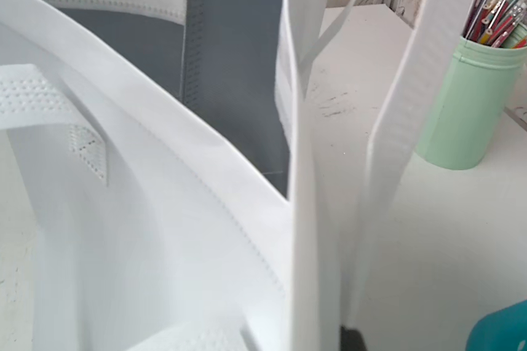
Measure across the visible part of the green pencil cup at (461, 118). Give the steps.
Physical size: about 15.0 cm
Edges: (440, 167), (494, 47)
Size in pixels = sqrt((494 - 440)^2 + (167 - 47)^2) = 132 px
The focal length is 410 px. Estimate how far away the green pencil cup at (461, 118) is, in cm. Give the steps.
Distance from the camera = focal length * physical size / size in pixels = 410 * 15.0 / 132 = 46.6 cm
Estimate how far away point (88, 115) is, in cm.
14.1
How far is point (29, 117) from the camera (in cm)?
13.2
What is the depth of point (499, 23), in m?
0.475
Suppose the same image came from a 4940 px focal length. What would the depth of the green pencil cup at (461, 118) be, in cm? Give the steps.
Distance from the camera = focal length * physical size / size in pixels = 4940 * 15.0 / 132 = 561.4 cm
